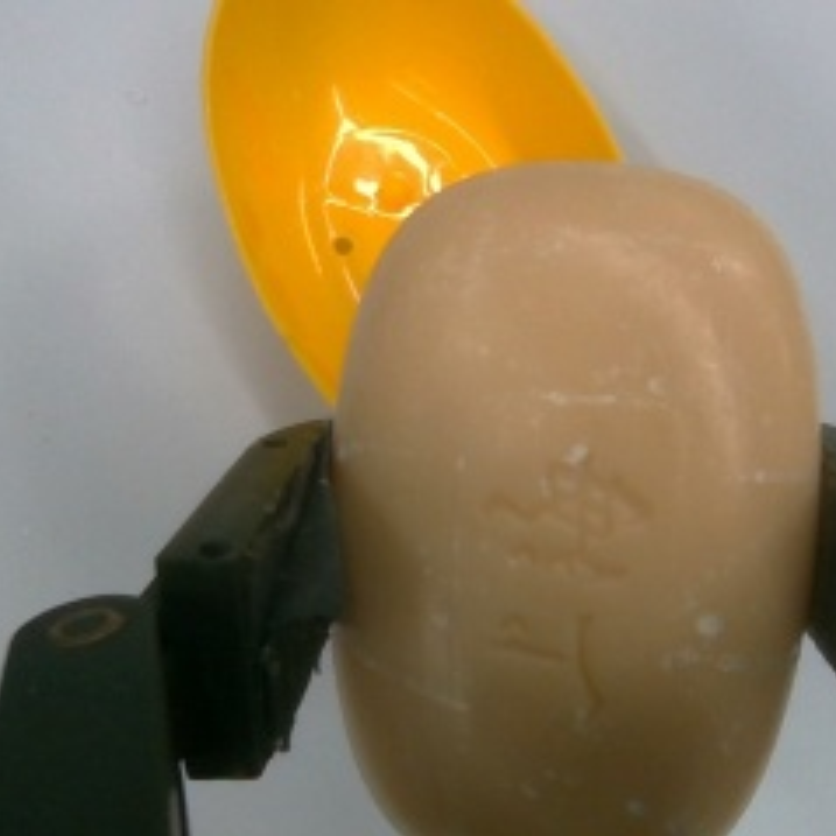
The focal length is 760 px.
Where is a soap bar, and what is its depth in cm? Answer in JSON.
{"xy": [578, 414], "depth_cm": 7.5}
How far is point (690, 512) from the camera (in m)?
0.076
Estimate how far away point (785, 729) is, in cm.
20.4
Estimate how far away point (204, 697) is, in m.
0.066
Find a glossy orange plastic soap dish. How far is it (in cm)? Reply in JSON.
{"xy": [379, 96], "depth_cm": 17.5}
